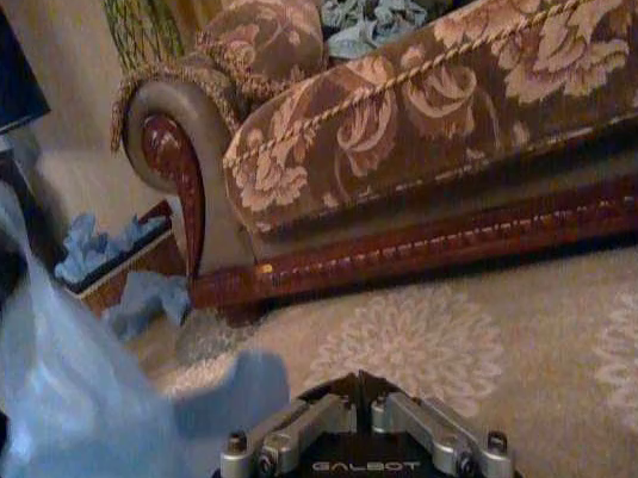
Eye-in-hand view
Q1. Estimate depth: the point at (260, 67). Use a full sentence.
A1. The point at (260, 67) sits 39.3 inches from the camera.

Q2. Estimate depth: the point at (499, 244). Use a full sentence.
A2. The point at (499, 244) sits 33.9 inches from the camera.

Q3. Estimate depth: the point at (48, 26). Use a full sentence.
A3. The point at (48, 26) sits 81.4 inches from the camera.

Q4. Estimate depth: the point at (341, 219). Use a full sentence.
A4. The point at (341, 219) sits 38.6 inches from the camera.

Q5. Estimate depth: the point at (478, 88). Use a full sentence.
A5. The point at (478, 88) sits 27.9 inches from the camera.

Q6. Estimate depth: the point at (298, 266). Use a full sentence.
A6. The point at (298, 266) sits 42.1 inches from the camera.

